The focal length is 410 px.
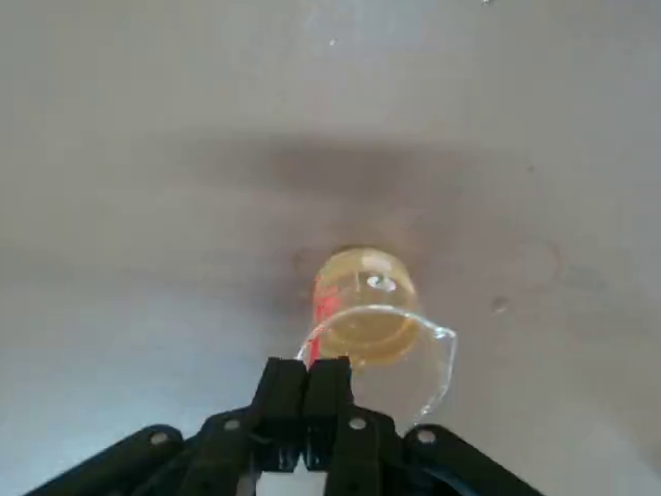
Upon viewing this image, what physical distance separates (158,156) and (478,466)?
0.811ft

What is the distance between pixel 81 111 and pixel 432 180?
223 millimetres

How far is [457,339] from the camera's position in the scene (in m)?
0.304

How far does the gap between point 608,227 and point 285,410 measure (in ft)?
0.867

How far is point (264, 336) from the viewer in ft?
1.003

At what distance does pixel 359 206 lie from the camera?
0.877 feet

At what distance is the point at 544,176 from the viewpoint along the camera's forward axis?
25.7cm

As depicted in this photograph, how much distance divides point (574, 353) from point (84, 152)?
0.376 metres

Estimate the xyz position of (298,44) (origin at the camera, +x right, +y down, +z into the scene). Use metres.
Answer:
(-0.019, -0.117, 0.233)

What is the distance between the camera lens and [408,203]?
0.872 feet

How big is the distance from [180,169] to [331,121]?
0.335ft

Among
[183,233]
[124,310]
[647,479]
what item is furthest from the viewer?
[647,479]

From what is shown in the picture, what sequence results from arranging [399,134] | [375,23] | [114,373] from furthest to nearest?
[114,373], [399,134], [375,23]

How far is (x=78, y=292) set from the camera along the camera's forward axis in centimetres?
29.5

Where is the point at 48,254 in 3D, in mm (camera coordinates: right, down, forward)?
(-199, 4, 284)

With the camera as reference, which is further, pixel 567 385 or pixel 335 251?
pixel 567 385

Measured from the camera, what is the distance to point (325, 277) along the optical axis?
260 mm

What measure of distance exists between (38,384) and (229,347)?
0.538ft

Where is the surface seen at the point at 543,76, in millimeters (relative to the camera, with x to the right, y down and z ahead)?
(126, -101, 236)

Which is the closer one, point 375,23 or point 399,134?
point 375,23

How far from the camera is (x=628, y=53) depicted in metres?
0.231

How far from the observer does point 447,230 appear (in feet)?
0.892

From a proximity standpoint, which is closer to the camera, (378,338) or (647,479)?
(378,338)
